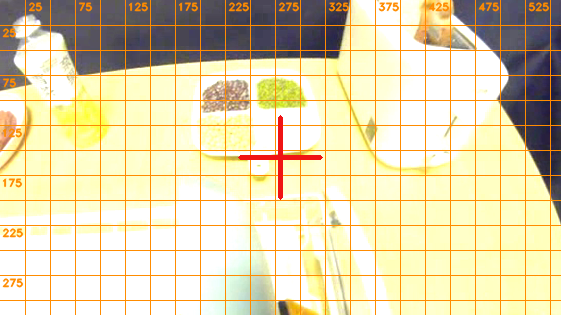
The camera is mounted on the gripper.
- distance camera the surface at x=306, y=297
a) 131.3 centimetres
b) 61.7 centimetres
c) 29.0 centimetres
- c
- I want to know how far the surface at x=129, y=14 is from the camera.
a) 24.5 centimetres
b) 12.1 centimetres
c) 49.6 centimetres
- c
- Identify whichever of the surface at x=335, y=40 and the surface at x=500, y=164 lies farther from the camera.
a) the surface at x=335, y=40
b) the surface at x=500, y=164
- a
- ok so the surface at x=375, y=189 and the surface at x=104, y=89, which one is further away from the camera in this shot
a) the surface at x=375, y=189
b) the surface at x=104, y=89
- b
